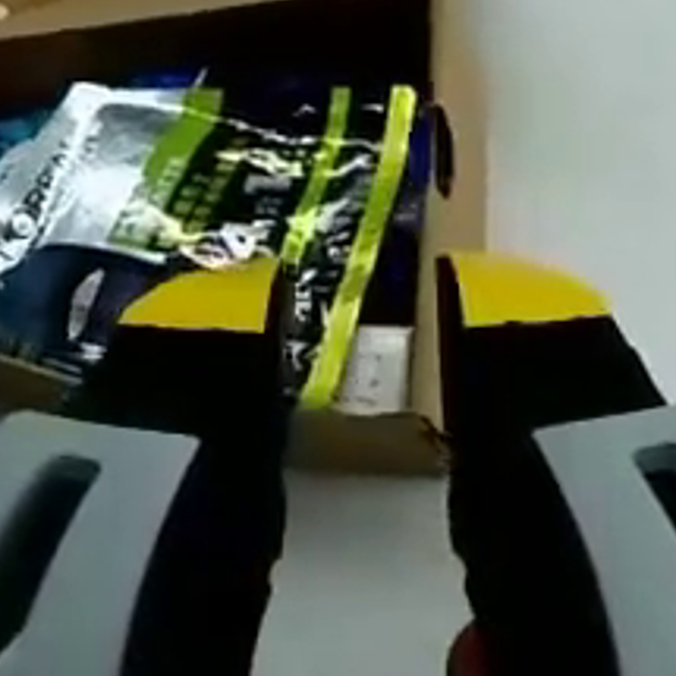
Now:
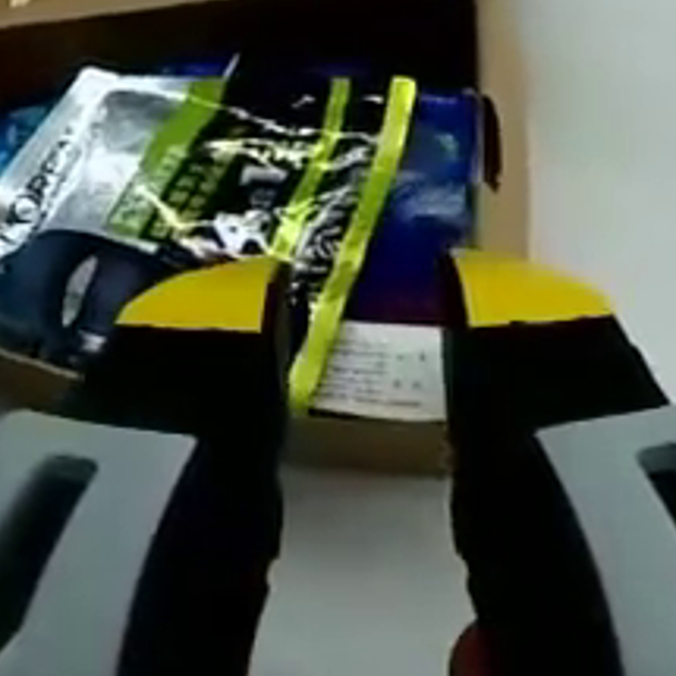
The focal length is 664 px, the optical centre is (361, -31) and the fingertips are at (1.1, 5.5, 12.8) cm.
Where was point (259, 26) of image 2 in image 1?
[228, 40]
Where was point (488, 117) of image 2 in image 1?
[441, 127]
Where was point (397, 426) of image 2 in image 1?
[366, 423]
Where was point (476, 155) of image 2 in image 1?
[430, 163]
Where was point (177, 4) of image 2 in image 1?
[151, 18]
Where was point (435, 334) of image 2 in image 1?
[402, 335]
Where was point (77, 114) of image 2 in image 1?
[71, 129]
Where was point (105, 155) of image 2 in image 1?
[103, 169]
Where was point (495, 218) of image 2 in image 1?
[445, 225]
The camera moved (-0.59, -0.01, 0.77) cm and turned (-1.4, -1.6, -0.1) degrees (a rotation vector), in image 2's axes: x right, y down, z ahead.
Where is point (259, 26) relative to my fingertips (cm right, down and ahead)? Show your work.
Match in image 1: (228, 40)
Lens distortion: small
Corrected for the turn = (228, 40) rotated by (1.4, 1.6, 0.1) degrees = (247, 23)
Disparity in x = 247 − 259 = -12 px
Pixels from centre = 247 − 361 = -114 px
Depth = (focal length × move right − pixels from centre × move ahead) ÷ disparity = (664 × (-0.59) − (-114) × 0.77) ÷ (-12) = (-391.76 − (-87.78)) ÷ (-12) = -303.98 ÷ (-12) = 25.3 cm
Right of the camera = (x − centre x) × depth ÷ focal length = (259 − 361) × 25.3 ÷ 664 = -3.9 cm
Down from the camera = (y − centre y) × depth ÷ focal length = (26 − (-31)) × 25.3 ÷ 664 = 2.2 cm
Offset = (right, down, depth) − fingertips = (-3.9, 2.2, 25.3) − (1.1, 5.5, 12.8) = (-5.0, -3.3, 12.5) cm
Between the fingers? no
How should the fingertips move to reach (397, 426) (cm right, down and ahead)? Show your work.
Match in image 1: (366, 423)
Lens distortion: significant, but it mostly cancels in the depth
Corrected for the turn = (366, 423) rotated by (1.4, 1.6, 0.1) degrees = (384, 400)
Disparity in y = 400 − 426 = -26 px
Pixels from centre = 400 − (-31) = 431 px
Depth = (focal length × move down − pixels from centre × move ahead) ÷ disparity = (664 × (-0.01) − 431 × 0.77) ÷ (-26) = (-6.64 − 331.87) ÷ (-26) = -338.51 ÷ (-26) = 13.0 cm
Right of the camera ≈ 0.9 cm
Down from the camera ≈ 10.8 cm
Offset = (right, down, depth) − fingertips = (0.9, 10.8, 13.0) − (1.1, 5.5, 12.8) = (-0.2, 5.3, 0.2) cm
Between the fingers? no
